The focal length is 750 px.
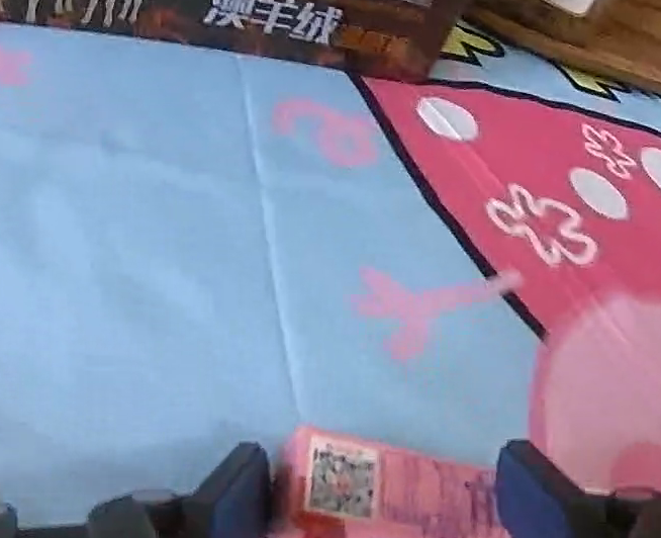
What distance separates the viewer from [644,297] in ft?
0.855

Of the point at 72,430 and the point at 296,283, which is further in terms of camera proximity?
the point at 296,283

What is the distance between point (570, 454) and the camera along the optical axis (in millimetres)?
201

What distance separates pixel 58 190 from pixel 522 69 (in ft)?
0.781

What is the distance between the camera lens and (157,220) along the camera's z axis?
7.93 inches

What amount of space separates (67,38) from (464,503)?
19.5cm

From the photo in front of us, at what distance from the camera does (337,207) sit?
23.2 cm

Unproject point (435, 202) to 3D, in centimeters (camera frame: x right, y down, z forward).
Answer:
(3.5, -2.2, 25.1)

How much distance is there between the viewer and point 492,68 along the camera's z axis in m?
0.337

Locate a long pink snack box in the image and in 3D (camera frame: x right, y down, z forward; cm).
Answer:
(376, 502), at (0.9, 4.5, 14.2)

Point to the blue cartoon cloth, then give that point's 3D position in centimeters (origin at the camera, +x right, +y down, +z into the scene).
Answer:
[73, 249], at (-6.6, -0.5, 18.5)

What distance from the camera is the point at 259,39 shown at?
0.877ft

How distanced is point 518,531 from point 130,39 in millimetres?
208

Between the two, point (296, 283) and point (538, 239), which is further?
point (538, 239)

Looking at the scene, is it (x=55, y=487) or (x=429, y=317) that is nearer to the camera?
(x=55, y=487)

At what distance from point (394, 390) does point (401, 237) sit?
5.7 cm

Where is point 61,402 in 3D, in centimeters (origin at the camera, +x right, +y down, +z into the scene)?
(-6.0, 2.9, 15.8)

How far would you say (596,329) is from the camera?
0.239 meters

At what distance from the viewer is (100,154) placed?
0.688 feet
